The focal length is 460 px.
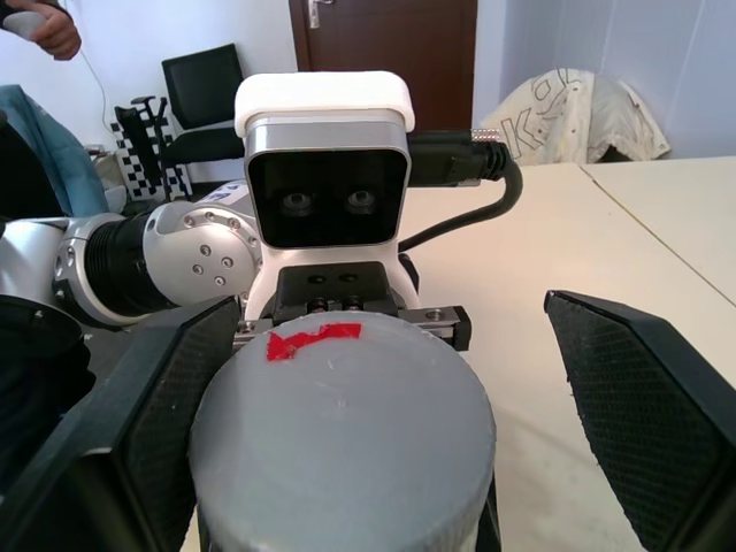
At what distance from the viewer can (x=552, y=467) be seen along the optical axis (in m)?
0.246

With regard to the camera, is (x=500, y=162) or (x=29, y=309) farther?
(x=29, y=309)

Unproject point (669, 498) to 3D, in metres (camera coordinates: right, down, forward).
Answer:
(0.043, 0.031, 0.063)

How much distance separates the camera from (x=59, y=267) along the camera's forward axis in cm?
24.0

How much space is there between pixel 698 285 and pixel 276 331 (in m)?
0.415

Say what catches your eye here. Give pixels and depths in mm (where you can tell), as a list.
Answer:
- dark brown door [384,41]
- light jacket [576,108]: 1196 mm
- black chair [202,97]

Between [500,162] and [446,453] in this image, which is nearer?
[446,453]

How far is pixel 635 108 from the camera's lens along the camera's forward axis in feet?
3.561

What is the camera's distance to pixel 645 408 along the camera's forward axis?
68mm

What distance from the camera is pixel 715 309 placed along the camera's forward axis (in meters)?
0.350

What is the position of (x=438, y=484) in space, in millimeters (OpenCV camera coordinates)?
(11, 30, 64)

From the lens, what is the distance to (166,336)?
0.226ft

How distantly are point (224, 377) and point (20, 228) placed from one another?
234mm

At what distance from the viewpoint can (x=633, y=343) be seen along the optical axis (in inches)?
2.81

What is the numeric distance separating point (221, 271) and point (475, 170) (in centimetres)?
13.3

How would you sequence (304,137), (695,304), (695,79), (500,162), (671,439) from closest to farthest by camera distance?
(671,439)
(304,137)
(500,162)
(695,304)
(695,79)

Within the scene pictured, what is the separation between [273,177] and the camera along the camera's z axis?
0.402 ft

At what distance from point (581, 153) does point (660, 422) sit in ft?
4.017
